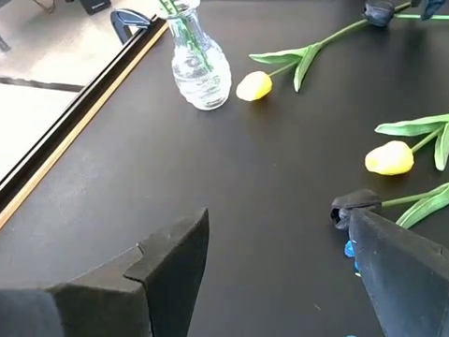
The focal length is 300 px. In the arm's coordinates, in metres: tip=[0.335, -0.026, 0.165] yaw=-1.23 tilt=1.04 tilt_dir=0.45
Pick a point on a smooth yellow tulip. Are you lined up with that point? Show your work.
Smooth yellow tulip: pixel (389, 159)
Going straight down, the gripper lands at: (307, 328)
Error right in the image ≈ 0.094 m
Error up in the image ≈ 0.135 m
Image right, in the arm's axes = (cos(yaw), sin(yaw)) = (cos(-1.23), sin(-1.23)) = (0.334, -0.942)
Image up, in the arm's axes = (-sin(yaw), cos(yaw)) = (0.942, 0.334)
Move = error right × image right + error up × image up = 0.094 × (0.334, -0.942) + 0.135 × (0.942, 0.334) = (0.159, -0.043) m
New position = tip + move = (0.335, -0.026) + (0.159, -0.043) = (0.494, -0.069) m
Distance to move = √(0.159² + (-0.043)²) = 0.165 m
Lined up (within 0.02 m)? 0.165 ≥ 0.02, so no
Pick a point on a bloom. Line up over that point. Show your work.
Bloom: pixel (254, 87)
Going straight down, the gripper lands at: (307, 328)
Error right in the image ≈ -0.036 m
Error up in the image ≈ 0.278 m
Image right, in the arm's axes = (cos(yaw), sin(yaw)) = (cos(-1.23), sin(-1.23)) = (0.334, -0.942)
Image up, in the arm's axes = (-sin(yaw), cos(yaw)) = (0.942, 0.334)
Move = error right × image right + error up × image up = -0.036 × (0.334, -0.942) + 0.278 × (0.942, 0.334) = (0.250, 0.127) m
New position = tip + move = (0.335, -0.026) + (0.250, 0.127) = (0.585, 0.101) m
Distance to move = √(0.250² + 0.127²) = 0.280 m
Lined up to begin with (within 0.02 m)? 0.280 ≥ 0.02, so no
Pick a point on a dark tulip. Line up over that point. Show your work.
Dark tulip: pixel (362, 199)
Going straight down, the gripper lands at: (307, 328)
Error right in the image ≈ 0.059 m
Error up in the image ≈ 0.092 m
Image right, in the arm's axes = (cos(yaw), sin(yaw)) = (cos(-1.23), sin(-1.23)) = (0.334, -0.942)
Image up, in the arm's axes = (-sin(yaw), cos(yaw)) = (0.942, 0.334)
Move = error right × image right + error up × image up = 0.059 × (0.334, -0.942) + 0.092 × (0.942, 0.334) = (0.106, -0.025) m
New position = tip + move = (0.335, -0.026) + (0.106, -0.025) = (0.441, -0.051) m
Distance to move = √(0.106² + (-0.025)²) = 0.109 m
Lined up to begin with (within 0.02 m)? 0.109 ≥ 0.02, so no
